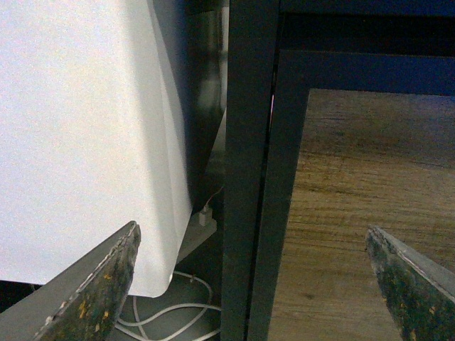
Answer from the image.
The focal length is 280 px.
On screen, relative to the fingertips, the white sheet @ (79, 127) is higher.
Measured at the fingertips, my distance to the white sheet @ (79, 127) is 0.171 meters.
